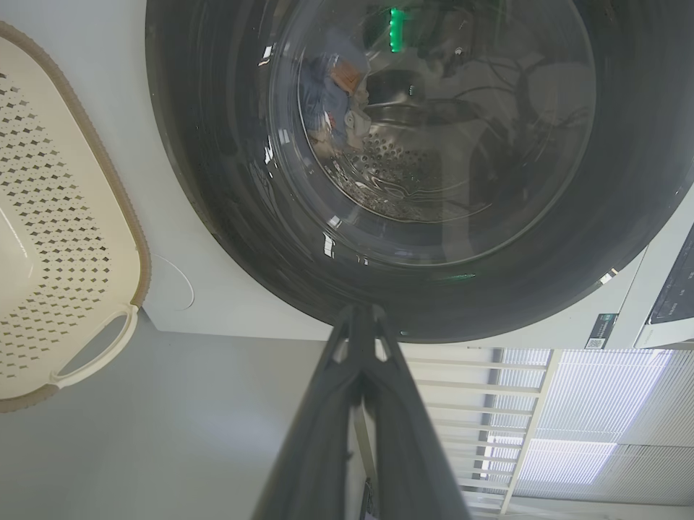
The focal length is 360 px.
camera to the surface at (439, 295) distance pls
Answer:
Looks like 37.9 cm.
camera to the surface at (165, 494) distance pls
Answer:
Looks like 61.5 cm.
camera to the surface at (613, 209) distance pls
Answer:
Looks like 28.9 cm.
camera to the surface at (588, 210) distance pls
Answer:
Looks like 30.1 cm.
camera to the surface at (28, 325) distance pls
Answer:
Looks like 38.3 cm.
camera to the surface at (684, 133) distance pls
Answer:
Looks like 23.0 cm.
